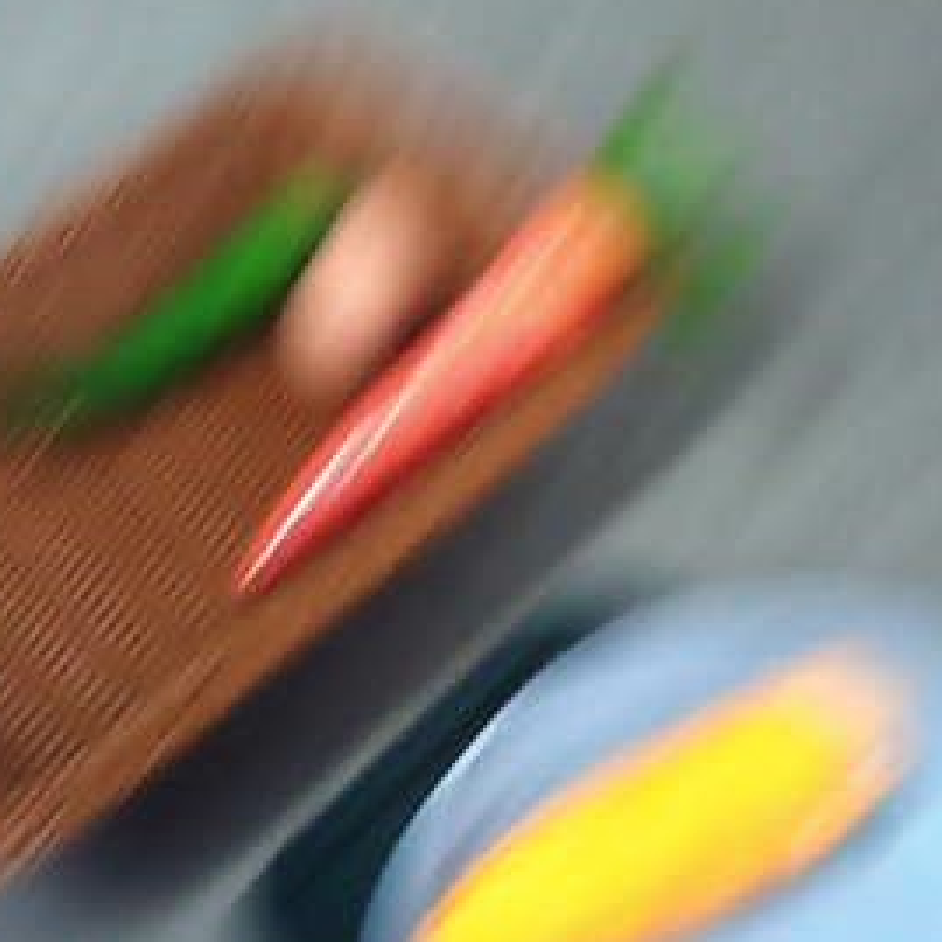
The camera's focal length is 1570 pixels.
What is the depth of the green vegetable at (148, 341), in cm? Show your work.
True size ~ 14.4 cm
Opposite edges: (31, 429), (348, 192)
Size in pixels = sqrt((348 - 31)**2 + (429 - 192)**2) = 396 px
Depth = focal length * true size / size in pixels = 1570 * 14.4 / 396 = 57.1 cm
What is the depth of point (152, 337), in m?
0.565
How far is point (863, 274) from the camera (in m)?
0.588
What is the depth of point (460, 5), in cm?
70.3
